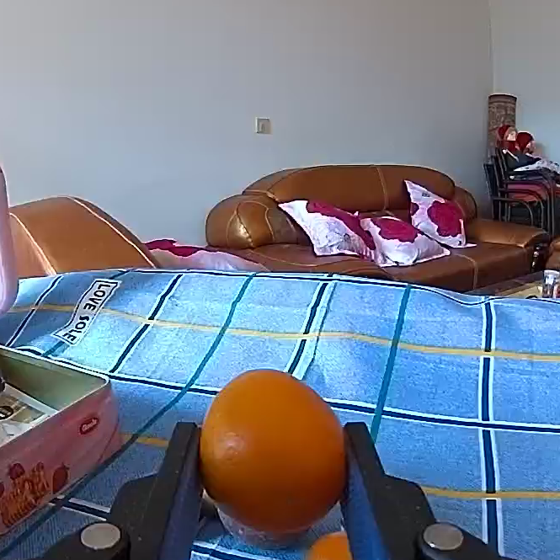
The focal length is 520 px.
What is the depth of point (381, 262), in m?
2.436
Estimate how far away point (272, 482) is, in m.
0.101
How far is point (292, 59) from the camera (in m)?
2.877
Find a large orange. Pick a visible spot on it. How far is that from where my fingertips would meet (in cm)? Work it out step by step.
Where the fingertips would meet: at (269, 445), depth: about 12.9 cm
Large orange: at (270, 443), depth: about 10.3 cm
Forward = object depth - fingertip depth = 10.3 - 12.9 = -2.6 cm
Right of the fingertips: about 0.0 cm
Down from the fingertips: about -0.8 cm
Distance = sqrt(forward^2 + right^2 + down^2) = sqrt((-2.6)^2 + 0.0^2 + (-0.8)^2) = 2.7 cm
